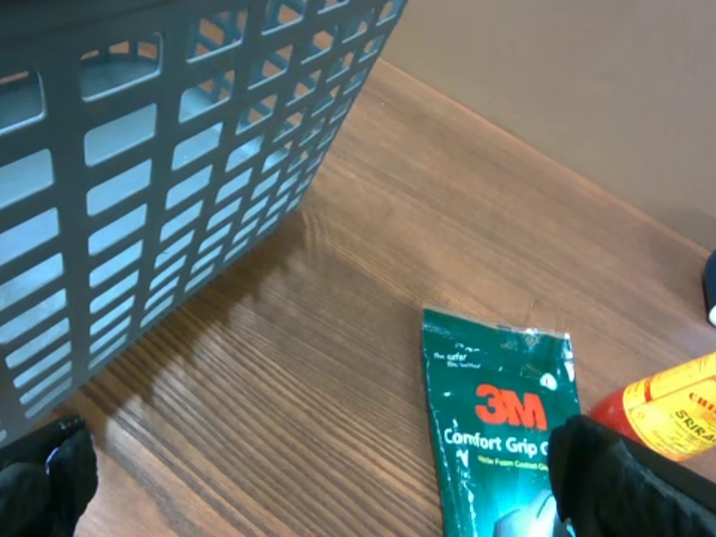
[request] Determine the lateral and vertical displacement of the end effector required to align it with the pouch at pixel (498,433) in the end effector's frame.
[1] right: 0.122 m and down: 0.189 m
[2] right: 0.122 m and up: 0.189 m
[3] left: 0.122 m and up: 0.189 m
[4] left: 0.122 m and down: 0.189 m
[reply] [1] right: 0.122 m and down: 0.189 m
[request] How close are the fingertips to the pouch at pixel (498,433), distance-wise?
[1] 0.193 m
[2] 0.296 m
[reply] [2] 0.296 m
